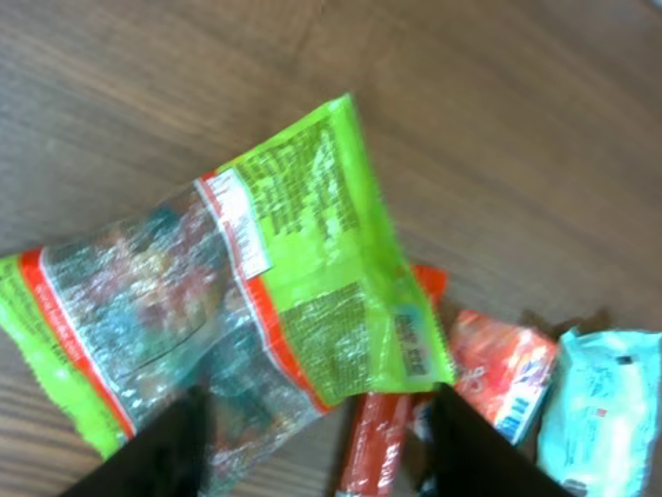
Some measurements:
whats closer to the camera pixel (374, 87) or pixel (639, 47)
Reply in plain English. Pixel (374, 87), by the look of it.
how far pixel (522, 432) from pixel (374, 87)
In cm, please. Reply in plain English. Looks like 18.5 centimeters.
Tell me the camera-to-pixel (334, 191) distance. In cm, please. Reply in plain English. 19.4 centimeters from the camera.
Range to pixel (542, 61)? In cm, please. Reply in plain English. Estimated at 26.3 centimeters.
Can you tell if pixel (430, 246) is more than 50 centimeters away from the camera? No.
